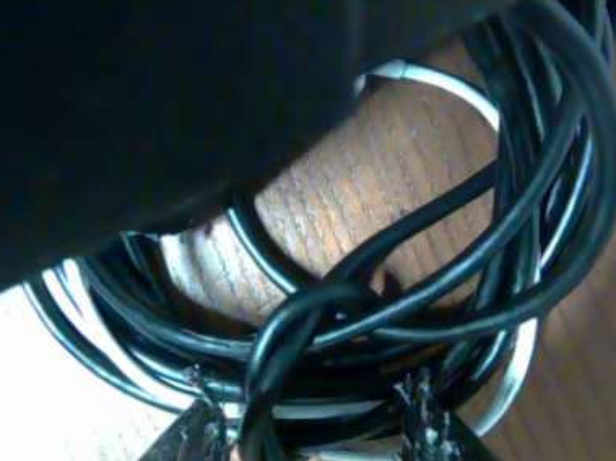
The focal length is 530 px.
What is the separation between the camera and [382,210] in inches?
4.66

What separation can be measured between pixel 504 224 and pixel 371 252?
28 millimetres

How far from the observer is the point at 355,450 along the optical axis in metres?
0.118

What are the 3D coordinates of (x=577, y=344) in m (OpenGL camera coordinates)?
(0.062, -0.026, -0.122)

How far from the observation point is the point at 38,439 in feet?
0.402

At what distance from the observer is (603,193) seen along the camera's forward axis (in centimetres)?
10.1

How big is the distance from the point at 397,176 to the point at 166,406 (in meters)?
0.073

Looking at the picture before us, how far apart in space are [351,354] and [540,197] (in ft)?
0.165

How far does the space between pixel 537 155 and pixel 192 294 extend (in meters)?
0.079

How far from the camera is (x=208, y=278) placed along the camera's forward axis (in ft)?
0.393

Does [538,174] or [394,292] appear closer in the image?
[538,174]

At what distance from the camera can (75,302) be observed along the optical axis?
0.119 meters

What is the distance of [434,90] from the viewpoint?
11.6 centimetres

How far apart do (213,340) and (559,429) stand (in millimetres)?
83

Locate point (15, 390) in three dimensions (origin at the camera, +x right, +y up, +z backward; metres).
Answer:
(-0.068, -0.037, -0.122)

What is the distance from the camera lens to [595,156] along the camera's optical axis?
0.101m

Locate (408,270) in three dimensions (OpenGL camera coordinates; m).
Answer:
(0.023, -0.009, -0.119)

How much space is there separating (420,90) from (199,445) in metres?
0.084

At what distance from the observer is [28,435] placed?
123 millimetres
